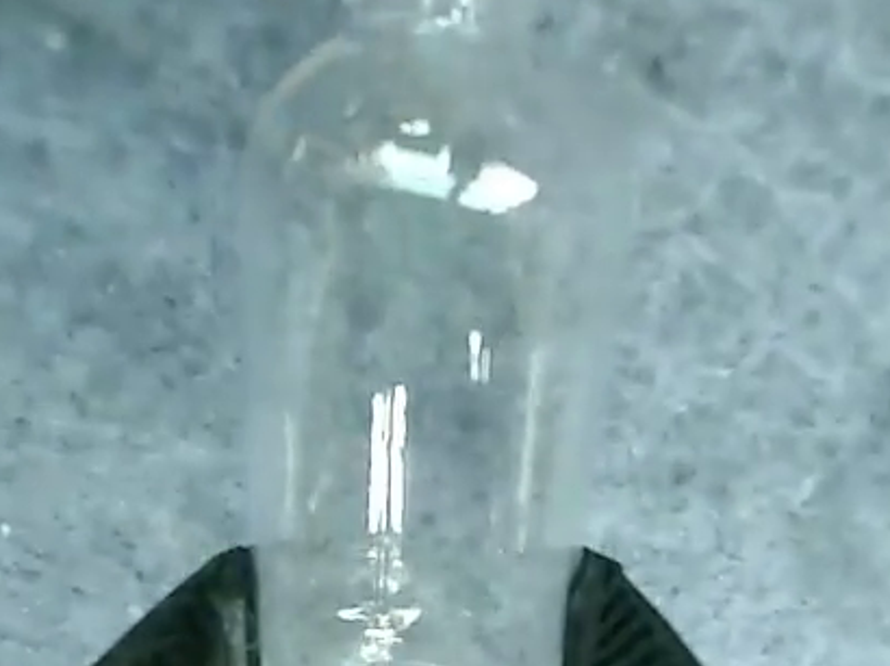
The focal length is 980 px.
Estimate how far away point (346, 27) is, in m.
0.112
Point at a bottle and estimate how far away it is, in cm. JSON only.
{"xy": [441, 198], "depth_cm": 11.5}
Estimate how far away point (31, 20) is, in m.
0.115
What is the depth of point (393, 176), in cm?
11.4
